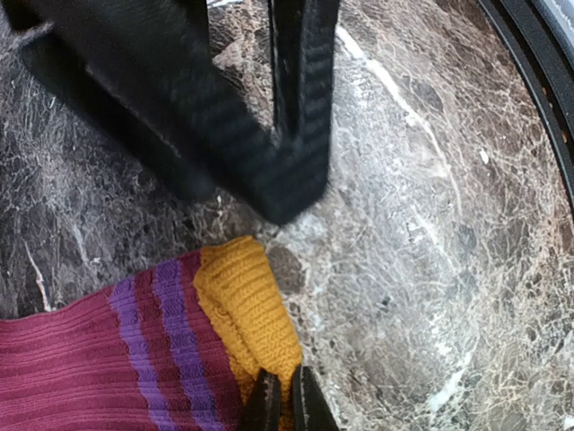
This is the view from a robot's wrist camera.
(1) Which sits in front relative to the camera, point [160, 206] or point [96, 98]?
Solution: point [96, 98]
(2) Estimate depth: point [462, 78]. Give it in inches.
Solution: 4.0 inches
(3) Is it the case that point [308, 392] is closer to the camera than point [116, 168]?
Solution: yes
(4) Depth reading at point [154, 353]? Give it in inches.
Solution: 3.7 inches
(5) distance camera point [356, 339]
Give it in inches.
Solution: 3.8 inches
